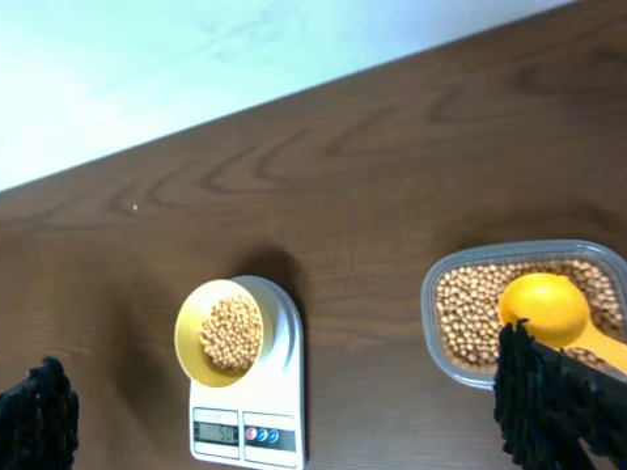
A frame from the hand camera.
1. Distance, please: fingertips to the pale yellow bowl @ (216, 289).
16 inches
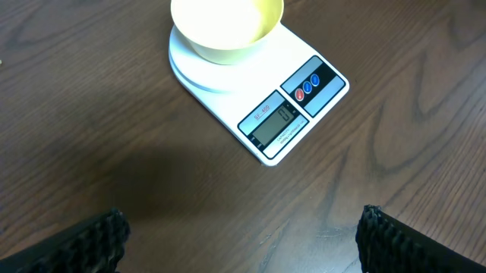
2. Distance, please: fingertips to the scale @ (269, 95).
8 inches
